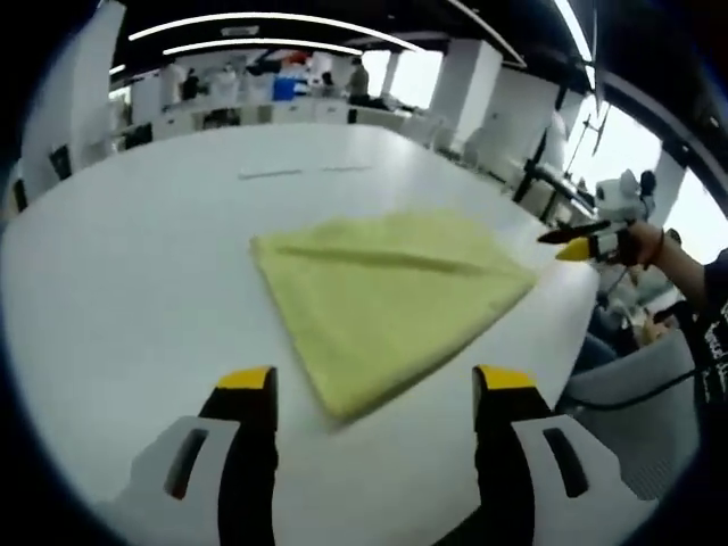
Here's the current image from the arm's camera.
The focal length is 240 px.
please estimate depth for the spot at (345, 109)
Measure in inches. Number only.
85.6

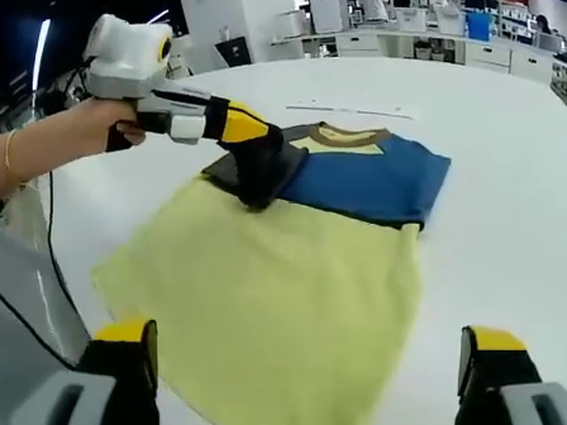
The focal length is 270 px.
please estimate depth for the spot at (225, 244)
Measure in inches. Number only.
11.5

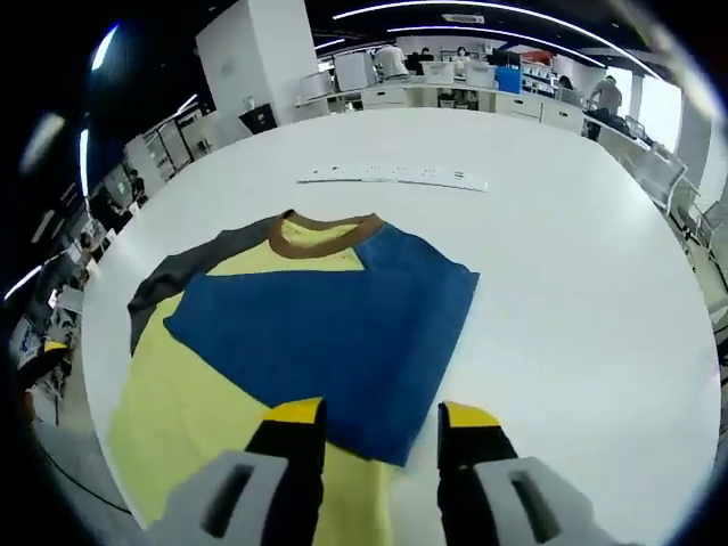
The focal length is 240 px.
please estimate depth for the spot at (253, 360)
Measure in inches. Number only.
6.6

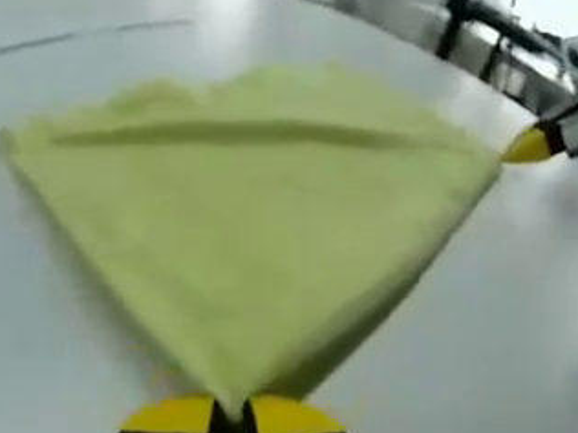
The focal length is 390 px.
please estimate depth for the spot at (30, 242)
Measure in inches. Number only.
5.9

